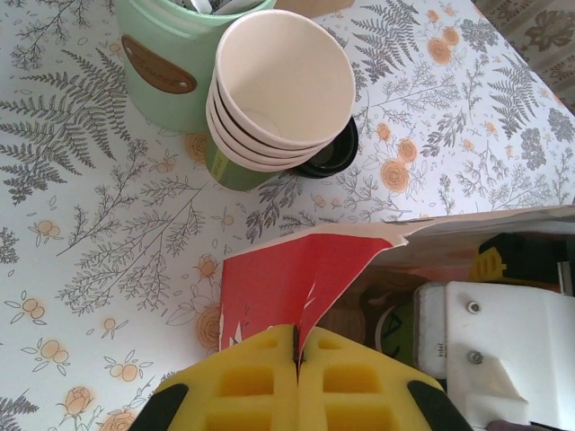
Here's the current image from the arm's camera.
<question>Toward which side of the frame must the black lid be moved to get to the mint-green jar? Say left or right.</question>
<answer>left</answer>
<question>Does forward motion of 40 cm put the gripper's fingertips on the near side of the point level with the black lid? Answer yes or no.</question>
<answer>no</answer>
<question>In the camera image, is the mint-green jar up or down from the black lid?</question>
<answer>up</answer>
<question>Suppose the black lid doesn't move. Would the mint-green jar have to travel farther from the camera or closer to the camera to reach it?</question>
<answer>farther</answer>
